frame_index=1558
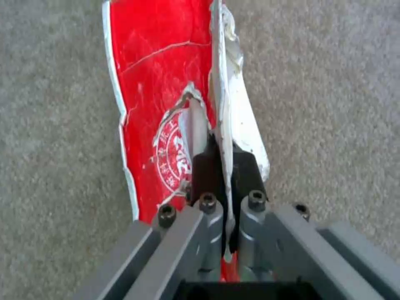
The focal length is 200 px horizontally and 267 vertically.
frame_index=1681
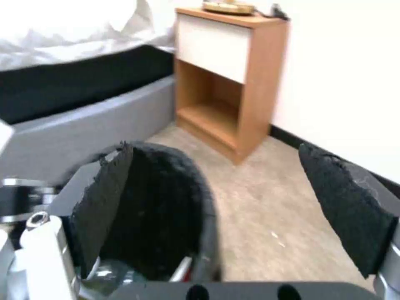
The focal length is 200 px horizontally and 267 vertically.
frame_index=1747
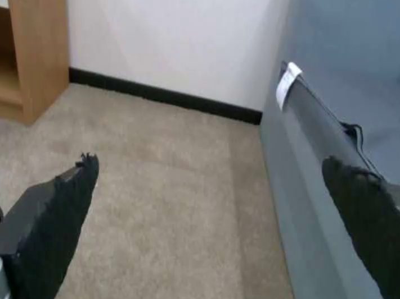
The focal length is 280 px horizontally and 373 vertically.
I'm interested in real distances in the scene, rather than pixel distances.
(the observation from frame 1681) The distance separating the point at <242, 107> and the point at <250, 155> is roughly 22.4 centimeters.
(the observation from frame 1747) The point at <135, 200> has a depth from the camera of 73.6 centimeters.
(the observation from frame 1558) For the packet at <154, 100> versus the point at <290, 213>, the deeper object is the packet at <154, 100>.
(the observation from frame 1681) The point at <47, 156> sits 68.8 centimeters from the camera.
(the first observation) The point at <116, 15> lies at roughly 13.8 centimeters from the camera.
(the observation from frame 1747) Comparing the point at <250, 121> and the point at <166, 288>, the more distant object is the point at <250, 121>.
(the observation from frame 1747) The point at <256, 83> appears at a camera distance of 114.4 centimeters.
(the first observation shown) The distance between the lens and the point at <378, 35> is 18.2 centimeters.
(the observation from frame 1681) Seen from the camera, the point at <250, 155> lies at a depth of 94.5 centimeters.
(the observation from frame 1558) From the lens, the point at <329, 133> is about 16.1 centimeters away.
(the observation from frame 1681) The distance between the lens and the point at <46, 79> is 65.5 centimeters.
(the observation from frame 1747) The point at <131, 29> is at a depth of 106.8 centimeters.
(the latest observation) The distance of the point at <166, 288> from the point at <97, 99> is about 71.2 centimeters.
